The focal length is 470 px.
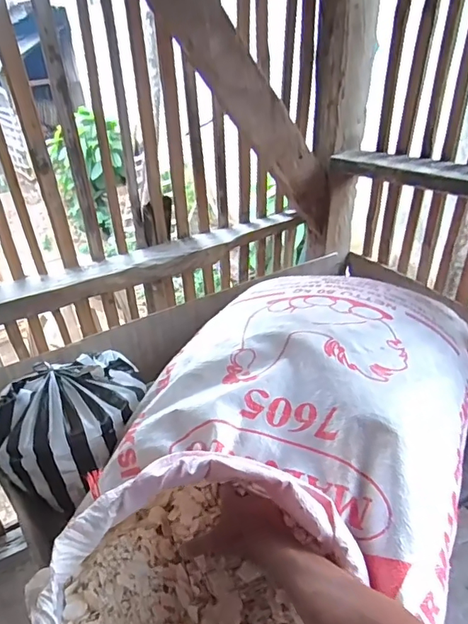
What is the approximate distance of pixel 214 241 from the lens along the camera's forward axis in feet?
3.576

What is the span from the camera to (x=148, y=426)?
64.3cm

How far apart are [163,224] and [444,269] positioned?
0.608m

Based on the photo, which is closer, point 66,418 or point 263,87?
point 66,418

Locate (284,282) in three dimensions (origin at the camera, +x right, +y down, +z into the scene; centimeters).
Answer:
(9.1, -5.0, 90.5)

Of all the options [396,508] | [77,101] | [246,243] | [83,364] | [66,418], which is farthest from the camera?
[246,243]

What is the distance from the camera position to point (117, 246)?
3.345 feet

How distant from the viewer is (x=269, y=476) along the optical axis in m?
0.508

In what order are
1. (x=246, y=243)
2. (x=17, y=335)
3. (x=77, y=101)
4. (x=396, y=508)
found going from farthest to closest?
(x=246, y=243)
(x=17, y=335)
(x=77, y=101)
(x=396, y=508)

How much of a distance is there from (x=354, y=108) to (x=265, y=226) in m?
0.300

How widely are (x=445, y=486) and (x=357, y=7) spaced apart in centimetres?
89.3

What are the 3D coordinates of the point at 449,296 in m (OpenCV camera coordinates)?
(0.453, -0.025, 1.041)

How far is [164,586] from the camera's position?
0.581m

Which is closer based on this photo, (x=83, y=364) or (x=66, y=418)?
(x=66, y=418)

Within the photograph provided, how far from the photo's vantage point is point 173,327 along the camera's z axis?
1094mm

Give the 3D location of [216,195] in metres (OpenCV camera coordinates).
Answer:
(-0.044, -0.256, 1.122)

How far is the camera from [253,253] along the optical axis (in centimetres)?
126.5

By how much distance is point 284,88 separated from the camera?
109.5 cm

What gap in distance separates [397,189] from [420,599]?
853 mm

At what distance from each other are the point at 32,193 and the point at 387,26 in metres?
0.747

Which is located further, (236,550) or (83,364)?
(83,364)

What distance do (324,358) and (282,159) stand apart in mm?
576

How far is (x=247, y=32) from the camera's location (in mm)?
1003
